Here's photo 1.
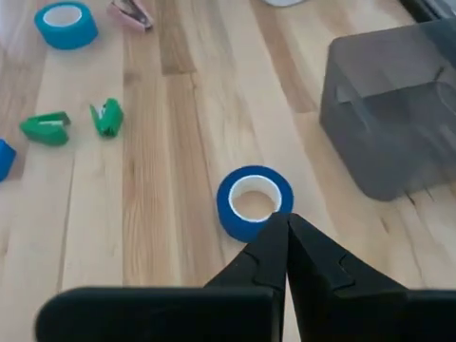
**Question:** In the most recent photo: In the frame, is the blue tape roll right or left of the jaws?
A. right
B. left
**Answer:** B

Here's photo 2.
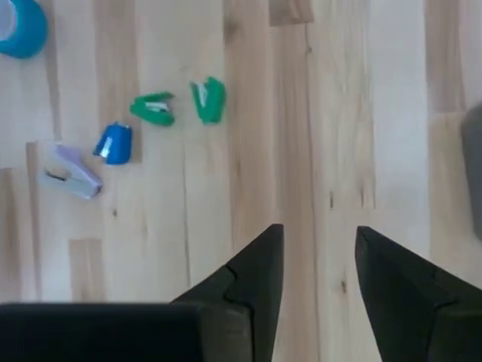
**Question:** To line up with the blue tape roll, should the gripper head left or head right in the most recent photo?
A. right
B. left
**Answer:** B

